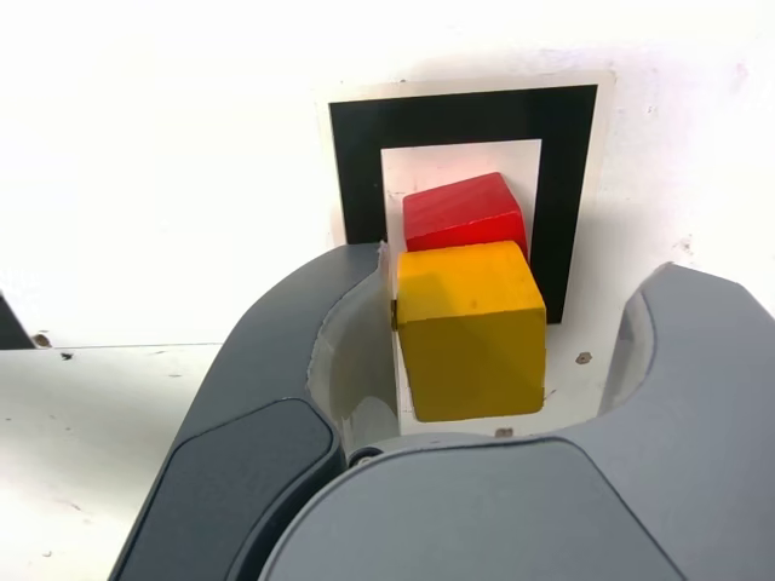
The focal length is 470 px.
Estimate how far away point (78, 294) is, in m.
0.22
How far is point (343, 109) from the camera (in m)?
0.17
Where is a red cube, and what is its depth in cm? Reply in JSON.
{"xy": [475, 211], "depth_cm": 16.4}
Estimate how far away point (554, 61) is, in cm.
16.4
